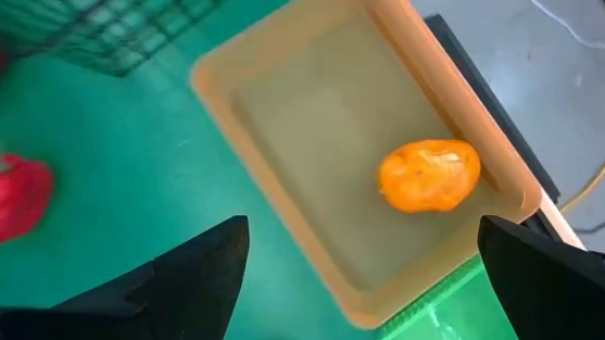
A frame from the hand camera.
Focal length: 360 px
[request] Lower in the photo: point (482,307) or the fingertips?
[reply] point (482,307)
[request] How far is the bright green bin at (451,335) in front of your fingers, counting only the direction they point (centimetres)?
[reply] 16.4
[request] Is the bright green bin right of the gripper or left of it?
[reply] right
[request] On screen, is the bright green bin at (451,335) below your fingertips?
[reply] yes
